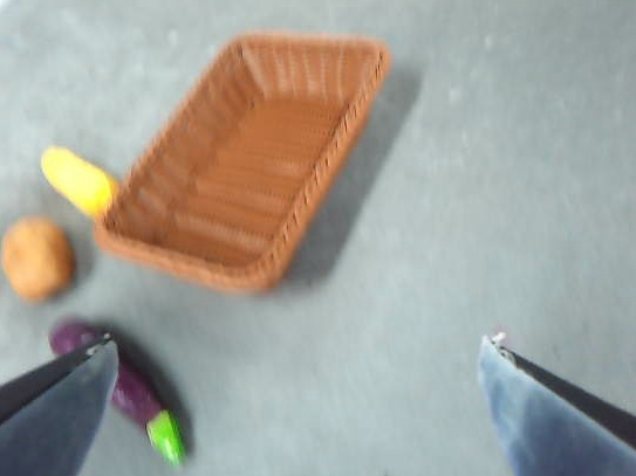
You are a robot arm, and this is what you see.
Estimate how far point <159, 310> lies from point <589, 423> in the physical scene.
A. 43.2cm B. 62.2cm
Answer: A
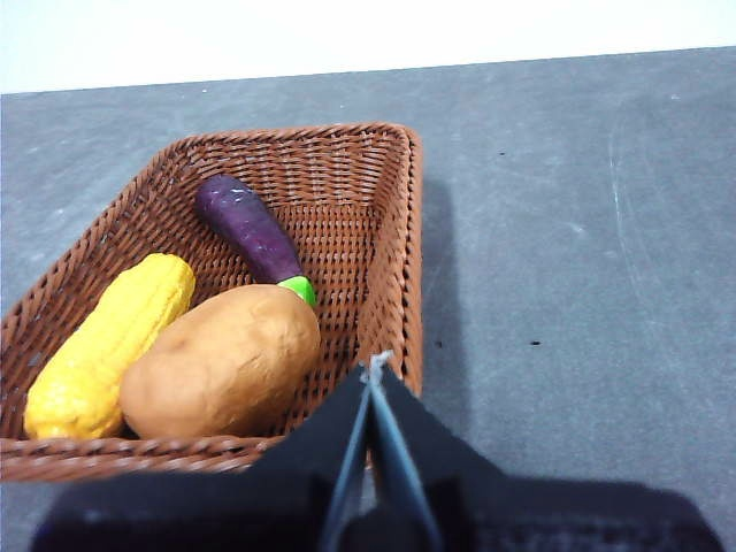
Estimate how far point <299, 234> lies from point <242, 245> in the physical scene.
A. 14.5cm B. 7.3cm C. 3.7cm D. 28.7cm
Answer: B
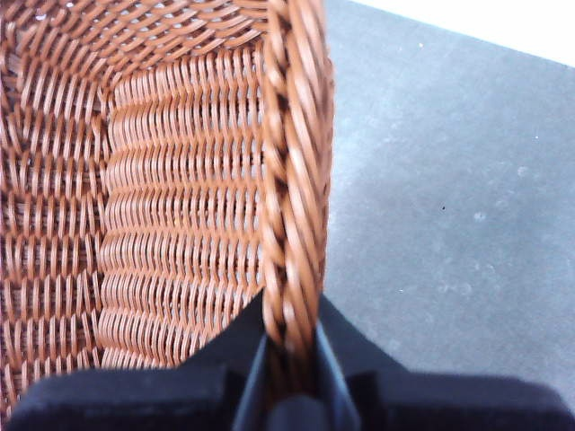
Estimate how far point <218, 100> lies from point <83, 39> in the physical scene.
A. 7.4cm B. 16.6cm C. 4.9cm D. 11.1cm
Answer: A
